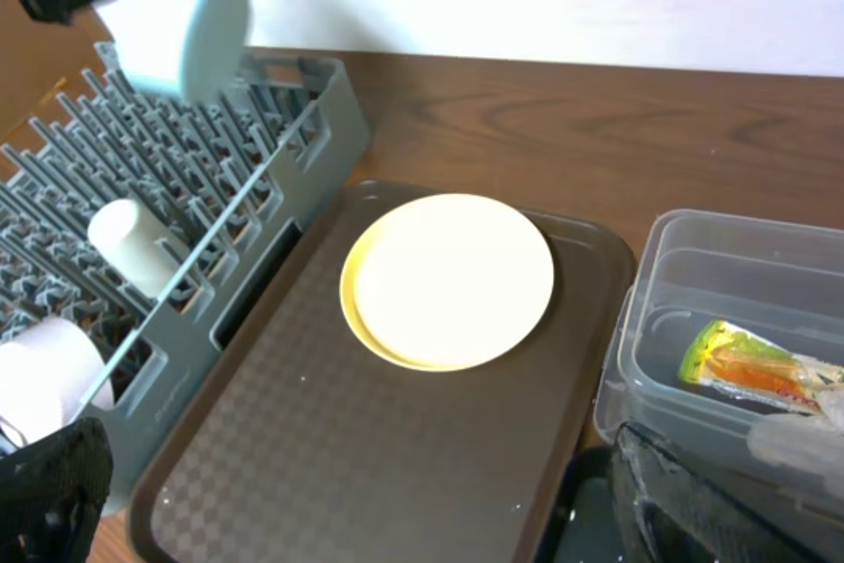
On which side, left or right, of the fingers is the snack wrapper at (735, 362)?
Right, no doubt.

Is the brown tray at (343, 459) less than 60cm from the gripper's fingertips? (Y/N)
Y

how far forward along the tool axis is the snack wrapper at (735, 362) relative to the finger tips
Approx. 21.3cm.

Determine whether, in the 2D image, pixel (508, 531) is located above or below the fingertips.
Pixel (508, 531) appears below the fingertips in the 2D image.

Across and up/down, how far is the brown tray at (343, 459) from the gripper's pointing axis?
Shift 1.0cm left and 22.1cm down.

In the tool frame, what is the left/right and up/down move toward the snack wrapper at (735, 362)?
You'd move 25.4cm right and 11.9cm down.

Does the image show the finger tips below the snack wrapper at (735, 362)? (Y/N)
Y.

